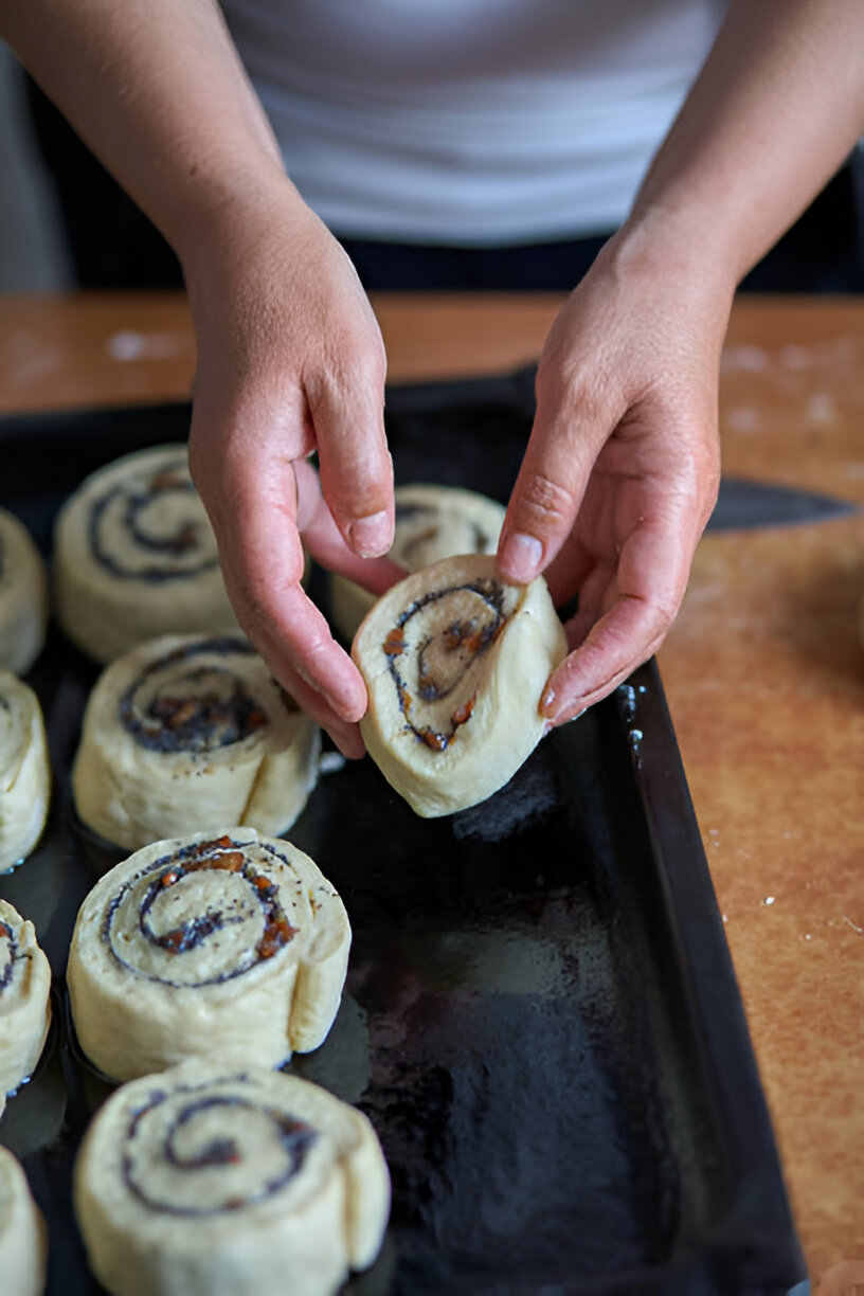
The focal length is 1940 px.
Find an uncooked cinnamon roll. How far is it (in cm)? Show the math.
Position in the image: (208, 955)
Edges: (70, 996), (345, 914)
Apparent span = √((345 − 70)² + (996 − 914)²) = 287 px
Actual span ≈ 7.5 cm
Distance = focal length × actual span / apparent span = 1940 × 7.5 / 287 = 50.7 cm
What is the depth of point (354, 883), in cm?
55.8
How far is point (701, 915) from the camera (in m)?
0.50
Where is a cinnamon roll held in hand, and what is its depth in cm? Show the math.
Position in the image: (455, 681)
Edges: (427, 815), (483, 556)
Apparent span = √((483 − 427)² + (815 − 556)²) = 265 px
Actual span ≈ 7.4 cm
Distance = focal length × actual span / apparent span = 1940 × 7.4 / 265 = 54.2 cm
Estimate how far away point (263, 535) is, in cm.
51.8
